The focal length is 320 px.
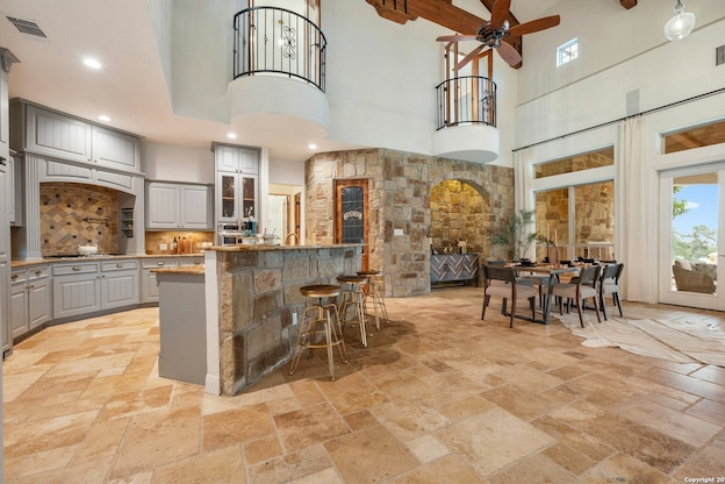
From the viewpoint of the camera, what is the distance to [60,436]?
1.80 m

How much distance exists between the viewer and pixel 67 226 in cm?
484

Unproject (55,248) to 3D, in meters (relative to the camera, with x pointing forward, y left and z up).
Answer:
(4.70, 4.58, -0.10)

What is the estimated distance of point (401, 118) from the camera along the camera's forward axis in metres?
6.31

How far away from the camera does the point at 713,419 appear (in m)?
1.94

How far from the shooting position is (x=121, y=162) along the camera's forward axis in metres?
5.03

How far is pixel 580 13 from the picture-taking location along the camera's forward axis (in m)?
6.47

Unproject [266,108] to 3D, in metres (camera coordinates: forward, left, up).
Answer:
(4.31, 1.30, 1.81)

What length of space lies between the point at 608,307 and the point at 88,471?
6376mm

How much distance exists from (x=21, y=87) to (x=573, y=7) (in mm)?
9338

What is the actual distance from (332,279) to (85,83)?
363cm

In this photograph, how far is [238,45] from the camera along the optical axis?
15.8ft

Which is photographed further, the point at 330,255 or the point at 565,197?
the point at 565,197

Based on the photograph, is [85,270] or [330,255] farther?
[85,270]

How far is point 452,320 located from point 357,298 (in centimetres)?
158

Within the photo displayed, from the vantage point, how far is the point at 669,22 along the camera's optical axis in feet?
11.2

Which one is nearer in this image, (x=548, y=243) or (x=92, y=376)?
(x=92, y=376)

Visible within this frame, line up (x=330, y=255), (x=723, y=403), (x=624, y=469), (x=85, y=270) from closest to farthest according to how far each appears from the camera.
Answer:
1. (x=624, y=469)
2. (x=723, y=403)
3. (x=330, y=255)
4. (x=85, y=270)

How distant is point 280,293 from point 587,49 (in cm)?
764

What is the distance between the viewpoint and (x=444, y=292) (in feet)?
22.4

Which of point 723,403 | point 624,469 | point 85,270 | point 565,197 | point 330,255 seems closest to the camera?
point 624,469

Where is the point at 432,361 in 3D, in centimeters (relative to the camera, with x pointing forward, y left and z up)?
(287, -64, -108)

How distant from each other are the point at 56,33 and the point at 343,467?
4.19 meters
